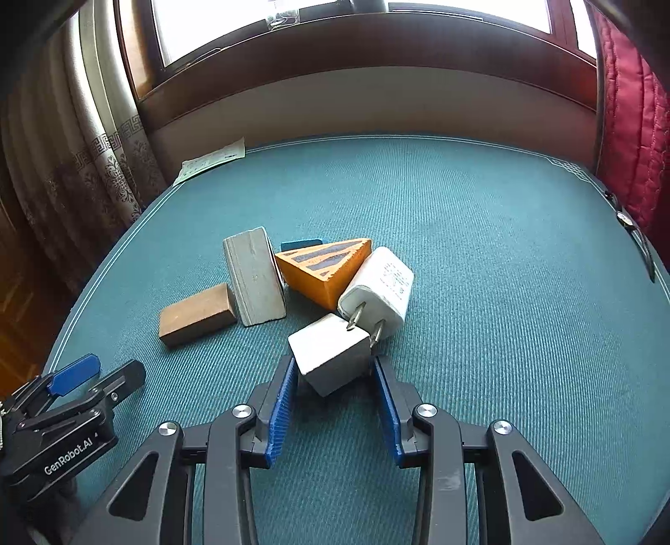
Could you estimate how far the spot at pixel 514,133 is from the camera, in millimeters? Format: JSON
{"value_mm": 318}
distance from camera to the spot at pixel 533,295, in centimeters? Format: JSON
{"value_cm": 13.8}
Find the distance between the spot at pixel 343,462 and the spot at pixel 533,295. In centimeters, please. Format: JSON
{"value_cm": 15.5}
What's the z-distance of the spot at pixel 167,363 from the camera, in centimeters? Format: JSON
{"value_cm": 14.8}
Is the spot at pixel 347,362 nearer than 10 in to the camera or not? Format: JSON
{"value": true}
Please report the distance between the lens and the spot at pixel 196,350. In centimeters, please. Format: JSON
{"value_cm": 15.2}
